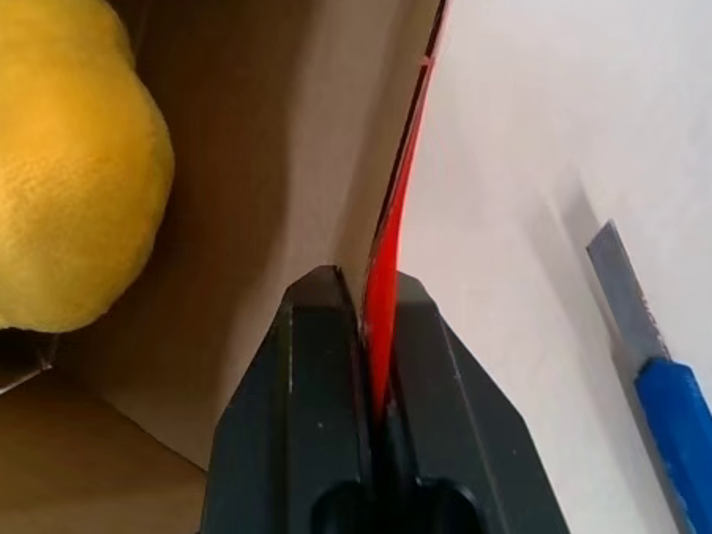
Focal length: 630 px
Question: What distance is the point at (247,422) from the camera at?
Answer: Roughly 6.4 cm

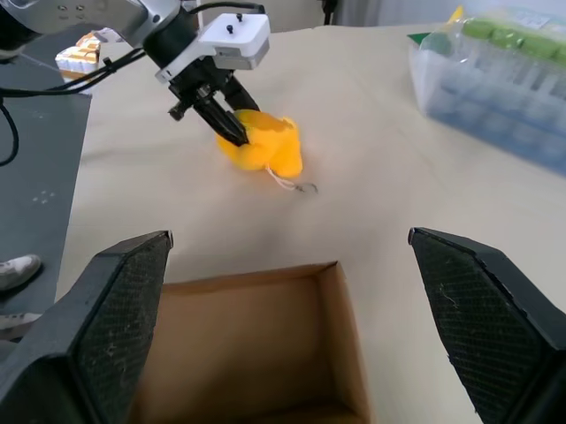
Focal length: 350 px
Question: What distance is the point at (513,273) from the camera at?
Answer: Roughly 6.9 cm

